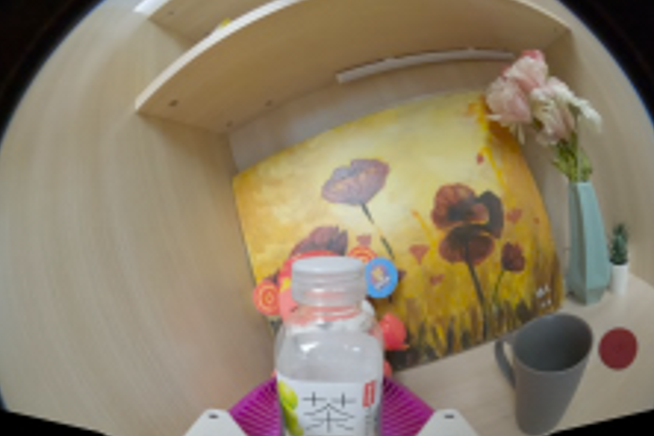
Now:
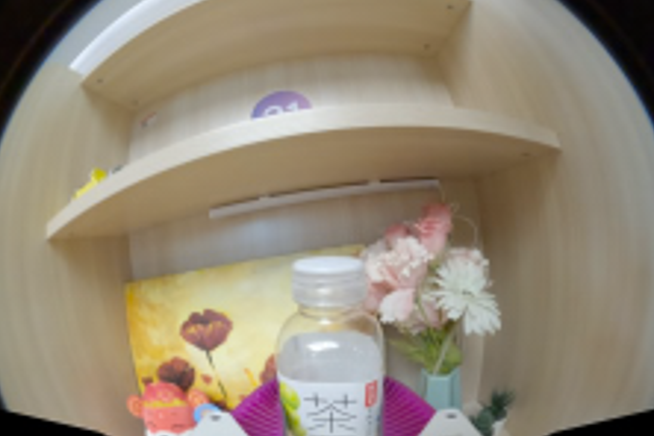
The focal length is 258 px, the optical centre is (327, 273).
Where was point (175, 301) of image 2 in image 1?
[310, 165]
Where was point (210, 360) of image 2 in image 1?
[368, 214]
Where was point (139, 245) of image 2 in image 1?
[245, 138]
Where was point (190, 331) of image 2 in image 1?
[335, 189]
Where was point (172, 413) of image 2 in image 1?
hidden
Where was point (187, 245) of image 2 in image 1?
[309, 119]
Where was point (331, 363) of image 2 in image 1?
moved
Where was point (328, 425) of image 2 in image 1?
moved
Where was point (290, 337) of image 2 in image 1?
moved
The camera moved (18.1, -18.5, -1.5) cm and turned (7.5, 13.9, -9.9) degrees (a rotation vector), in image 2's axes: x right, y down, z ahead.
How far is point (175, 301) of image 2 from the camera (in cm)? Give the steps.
Match in image 1: (310, 165)
Lens distortion: too large to triangulate
Depth by eye ~ 41.1 cm
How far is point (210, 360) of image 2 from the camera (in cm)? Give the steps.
Match in image 1: (368, 214)
Lens distortion: too large to triangulate
Depth by eye ~ 39.6 cm
